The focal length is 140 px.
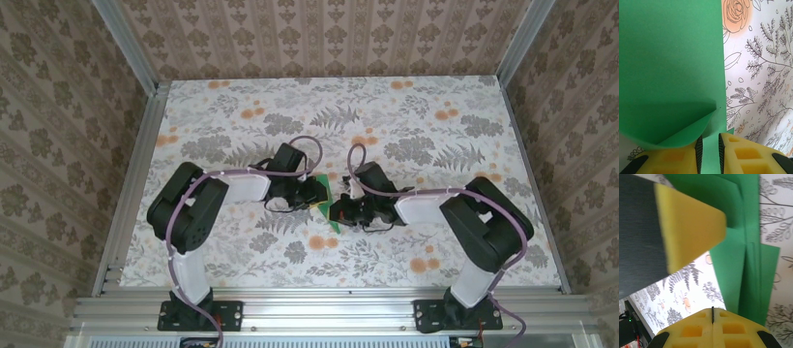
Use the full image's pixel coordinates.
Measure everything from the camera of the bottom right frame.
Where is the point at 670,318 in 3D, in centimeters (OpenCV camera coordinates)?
(-5.2, 8.4, 20.6)

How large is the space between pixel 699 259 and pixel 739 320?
2.52 inches

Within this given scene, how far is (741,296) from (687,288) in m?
0.07

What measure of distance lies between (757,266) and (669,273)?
0.164 feet

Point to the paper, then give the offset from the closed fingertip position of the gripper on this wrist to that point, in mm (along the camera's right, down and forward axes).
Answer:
(739, 260), offset (17, -36, -3)

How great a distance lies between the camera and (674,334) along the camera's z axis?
0.199ft

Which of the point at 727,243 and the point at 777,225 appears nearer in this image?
the point at 777,225

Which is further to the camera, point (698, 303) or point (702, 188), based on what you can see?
point (698, 303)

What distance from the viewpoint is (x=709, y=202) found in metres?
0.10

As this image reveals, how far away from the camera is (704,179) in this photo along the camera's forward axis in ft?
0.30

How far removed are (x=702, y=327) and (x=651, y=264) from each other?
39 millimetres

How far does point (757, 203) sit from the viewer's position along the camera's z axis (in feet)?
0.24

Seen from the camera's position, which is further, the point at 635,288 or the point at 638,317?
the point at 638,317

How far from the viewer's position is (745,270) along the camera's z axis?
8.7cm

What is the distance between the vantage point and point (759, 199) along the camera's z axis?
0.07 meters

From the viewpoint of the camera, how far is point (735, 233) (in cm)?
8.8

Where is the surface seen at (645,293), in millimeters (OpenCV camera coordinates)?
(-119, 64, 281)

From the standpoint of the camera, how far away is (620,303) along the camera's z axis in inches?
23.06
